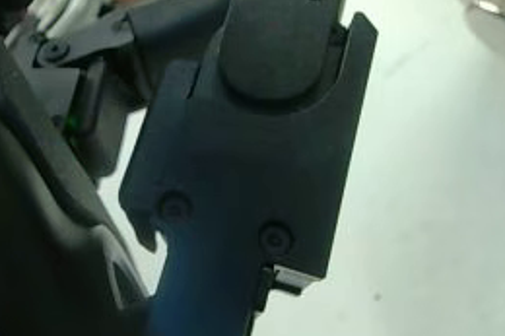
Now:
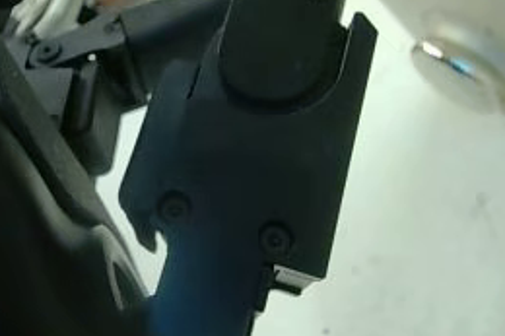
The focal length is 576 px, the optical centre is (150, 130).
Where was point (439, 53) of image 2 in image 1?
[497, 9]
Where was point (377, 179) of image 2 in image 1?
[424, 148]
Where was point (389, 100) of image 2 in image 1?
[432, 70]
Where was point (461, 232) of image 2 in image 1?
out of view
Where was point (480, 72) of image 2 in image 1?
out of view
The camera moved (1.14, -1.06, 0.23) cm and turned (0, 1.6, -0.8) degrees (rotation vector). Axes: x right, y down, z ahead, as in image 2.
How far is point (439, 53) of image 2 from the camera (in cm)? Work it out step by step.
In image 1: (497, 9)
Lens distortion: small
Corrected for the turn = (497, 9) rotated by (0, -1.6, 0.8) degrees = (477, 16)
Disparity in x = 477 - 439 = 38 px
Pixels from centre = 477 - 150 = 327 px
Depth = (focal length * move right - pixels from centre * move ahead) / disparity = (576 * 1.14 - 327 * 0.23) / 38 = (656.64 - 75.21) / 38 = 581.43 / 38 = 15.3 cm
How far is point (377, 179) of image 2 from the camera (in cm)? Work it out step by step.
In image 1: (424, 148)
Lens distortion: small
Corrected for the turn = (424, 148) rotated by (0, -1.6, 0.8) degrees = (404, 151)
Disparity in y = 151 - 179 = -28 px
Pixels from centre = 151 - 130 = 21 px
Depth = (focal length * move down - pixels from centre * move ahead) / disparity = (576 * (-1.06) - 21 * 0.23) / (-28) = (-610.56 - 4.83) / (-28) = -615.39 / (-28) = 22.0 cm
